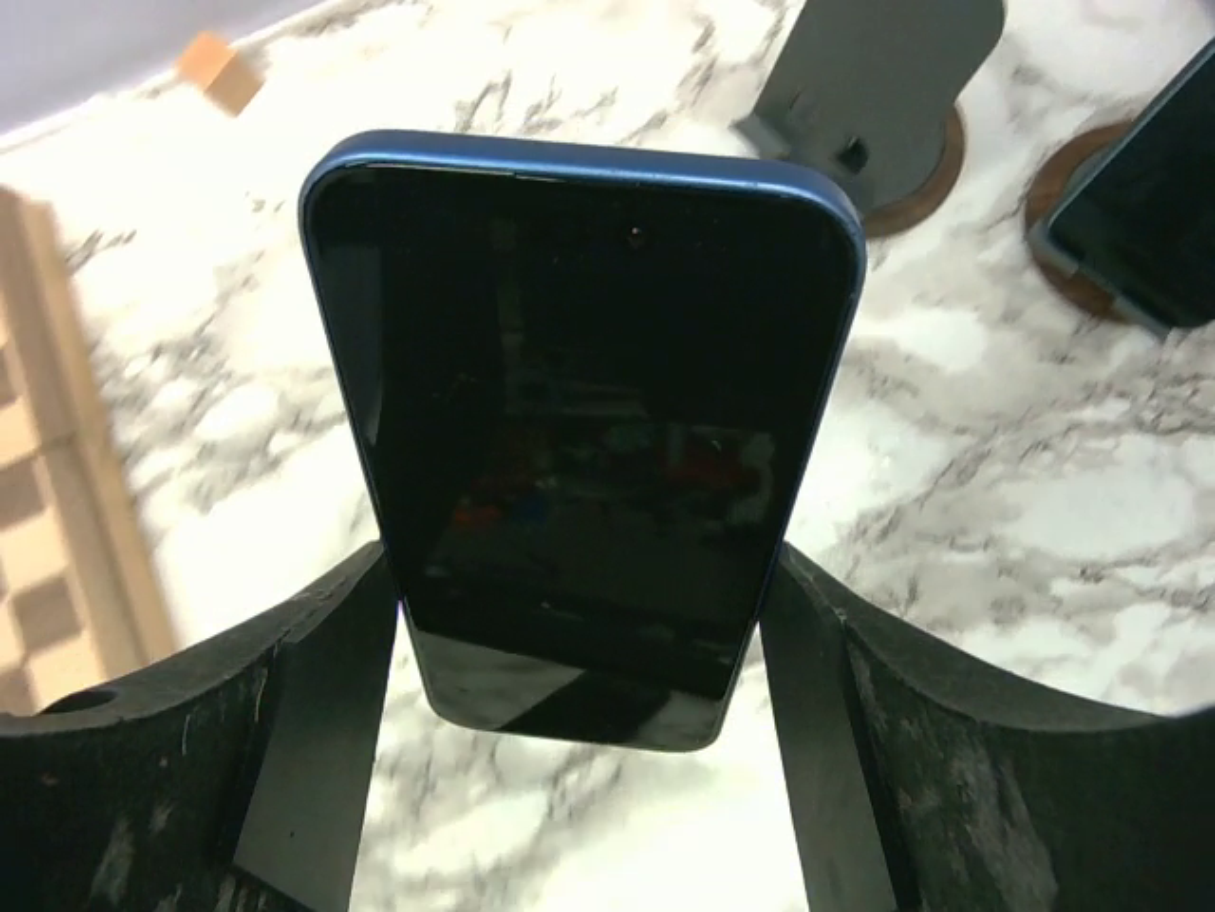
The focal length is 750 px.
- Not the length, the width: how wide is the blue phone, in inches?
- Around 2.8 inches.
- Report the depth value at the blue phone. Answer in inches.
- Around 4.2 inches.
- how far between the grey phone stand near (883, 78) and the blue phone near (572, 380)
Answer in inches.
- Around 9.2 inches.
